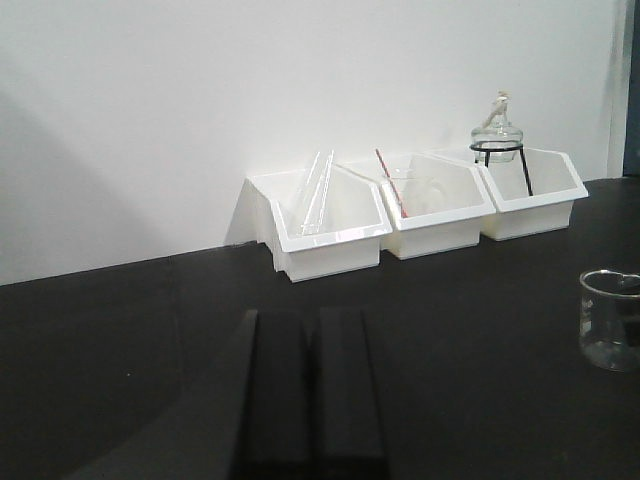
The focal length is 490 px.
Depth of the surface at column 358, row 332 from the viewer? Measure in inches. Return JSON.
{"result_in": 4.0}
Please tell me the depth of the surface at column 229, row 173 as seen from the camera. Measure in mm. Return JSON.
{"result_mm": 815}
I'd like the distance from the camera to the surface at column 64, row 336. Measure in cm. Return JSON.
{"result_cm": 57.8}
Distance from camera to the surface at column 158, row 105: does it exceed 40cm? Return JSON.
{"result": true}
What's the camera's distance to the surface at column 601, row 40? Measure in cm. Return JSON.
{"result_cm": 96.2}
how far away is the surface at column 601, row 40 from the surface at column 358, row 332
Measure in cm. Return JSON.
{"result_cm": 108.9}
